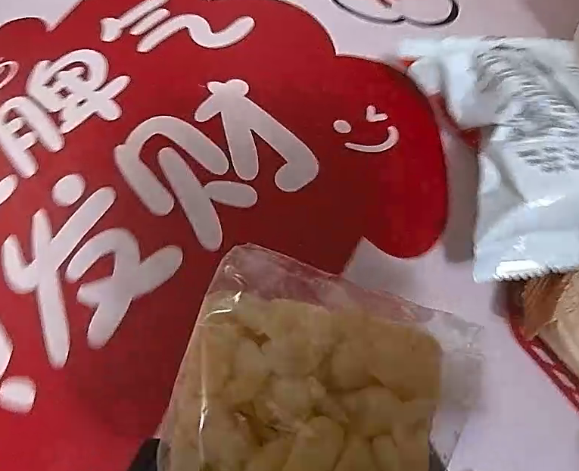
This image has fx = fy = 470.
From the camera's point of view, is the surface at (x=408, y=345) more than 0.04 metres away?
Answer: yep
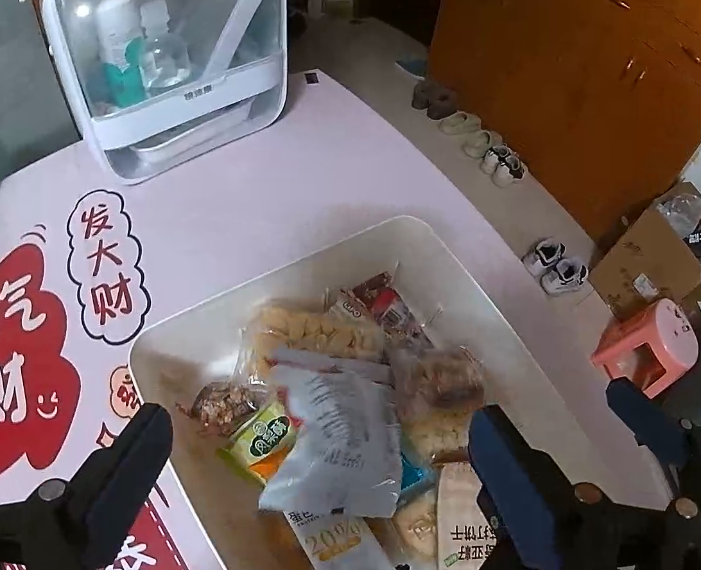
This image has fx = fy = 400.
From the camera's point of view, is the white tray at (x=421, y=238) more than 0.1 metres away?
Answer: yep
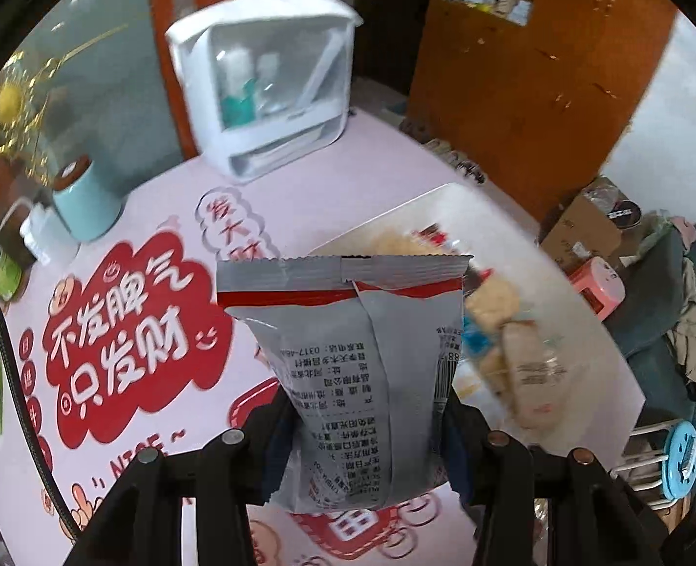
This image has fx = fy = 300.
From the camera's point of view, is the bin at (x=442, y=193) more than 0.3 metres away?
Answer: yep
